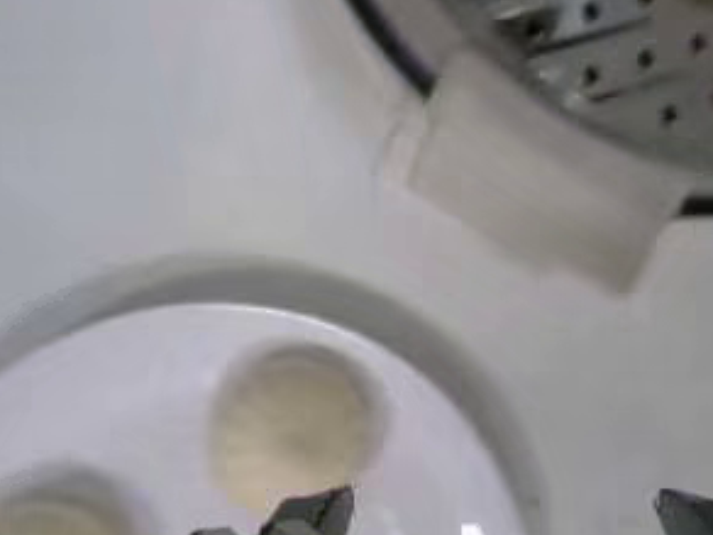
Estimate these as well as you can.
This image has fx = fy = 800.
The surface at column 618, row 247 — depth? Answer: Depth: 242 mm.
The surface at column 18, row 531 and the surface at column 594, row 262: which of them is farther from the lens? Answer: The surface at column 18, row 531 lies farther out.
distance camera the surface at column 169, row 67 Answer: About 427 mm.
